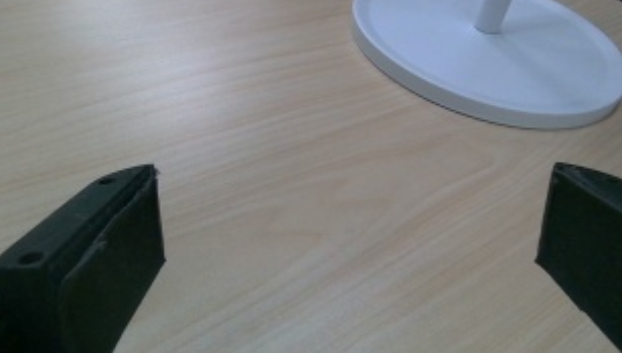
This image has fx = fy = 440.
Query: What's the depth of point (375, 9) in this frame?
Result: about 331 millimetres
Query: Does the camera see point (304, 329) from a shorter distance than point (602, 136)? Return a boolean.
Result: true
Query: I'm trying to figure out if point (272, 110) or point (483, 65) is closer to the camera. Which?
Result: point (272, 110)
